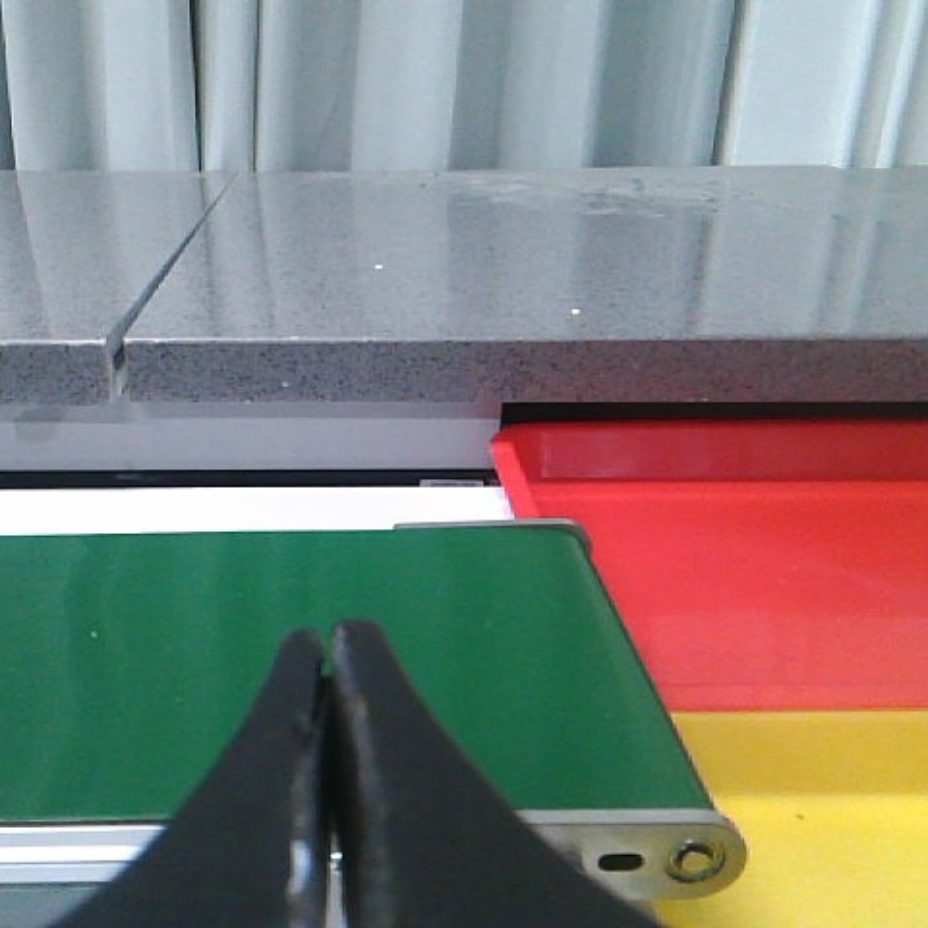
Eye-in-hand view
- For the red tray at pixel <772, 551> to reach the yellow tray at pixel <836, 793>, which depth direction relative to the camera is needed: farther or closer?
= closer
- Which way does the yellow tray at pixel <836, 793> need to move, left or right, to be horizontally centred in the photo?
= left
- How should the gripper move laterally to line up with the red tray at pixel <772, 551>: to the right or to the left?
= right
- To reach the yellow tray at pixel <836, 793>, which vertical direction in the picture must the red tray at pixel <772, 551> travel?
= down
